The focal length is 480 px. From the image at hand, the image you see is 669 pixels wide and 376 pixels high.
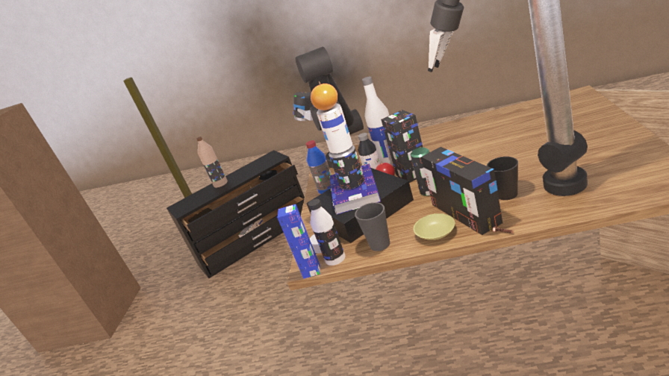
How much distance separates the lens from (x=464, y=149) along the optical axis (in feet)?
5.057

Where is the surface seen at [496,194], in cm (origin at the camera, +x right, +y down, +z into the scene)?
(38.1, 1.5, 112.5)

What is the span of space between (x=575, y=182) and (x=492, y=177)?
22.9 cm

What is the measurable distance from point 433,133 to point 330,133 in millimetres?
578

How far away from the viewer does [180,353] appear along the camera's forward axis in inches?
92.96

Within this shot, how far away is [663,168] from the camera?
1.164 meters

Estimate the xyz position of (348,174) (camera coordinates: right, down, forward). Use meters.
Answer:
(0.038, -0.038, 1.306)

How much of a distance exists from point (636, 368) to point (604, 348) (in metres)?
0.118

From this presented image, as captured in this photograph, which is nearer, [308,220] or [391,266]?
[391,266]

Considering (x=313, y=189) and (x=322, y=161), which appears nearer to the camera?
(x=322, y=161)

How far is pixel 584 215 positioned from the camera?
110.2 cm

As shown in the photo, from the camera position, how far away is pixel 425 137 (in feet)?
5.582

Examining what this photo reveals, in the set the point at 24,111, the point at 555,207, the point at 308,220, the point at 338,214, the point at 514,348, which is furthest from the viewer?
the point at 24,111

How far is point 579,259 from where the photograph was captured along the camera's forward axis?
2109 millimetres

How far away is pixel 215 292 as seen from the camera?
8.910 feet

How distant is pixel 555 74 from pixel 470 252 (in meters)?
0.446

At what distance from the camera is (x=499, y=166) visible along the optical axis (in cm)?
125.9
